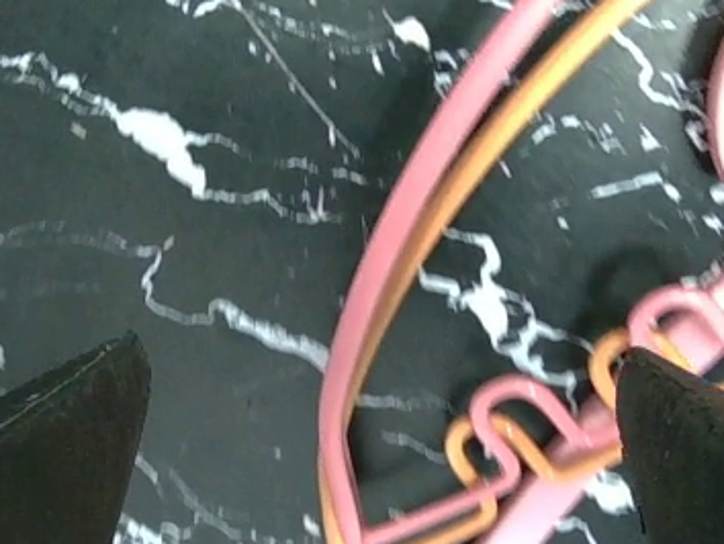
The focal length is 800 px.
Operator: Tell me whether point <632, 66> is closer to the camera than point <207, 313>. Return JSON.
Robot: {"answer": true}
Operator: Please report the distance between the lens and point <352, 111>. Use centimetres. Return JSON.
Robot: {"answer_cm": 19.9}
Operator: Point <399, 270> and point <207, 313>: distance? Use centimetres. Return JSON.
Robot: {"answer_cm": 5.8}
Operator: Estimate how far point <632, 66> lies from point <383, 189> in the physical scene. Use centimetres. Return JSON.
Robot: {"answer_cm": 6.8}
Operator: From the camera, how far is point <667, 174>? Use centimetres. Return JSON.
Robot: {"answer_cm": 20.0}
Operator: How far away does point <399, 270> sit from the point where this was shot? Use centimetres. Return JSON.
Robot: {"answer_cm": 20.5}
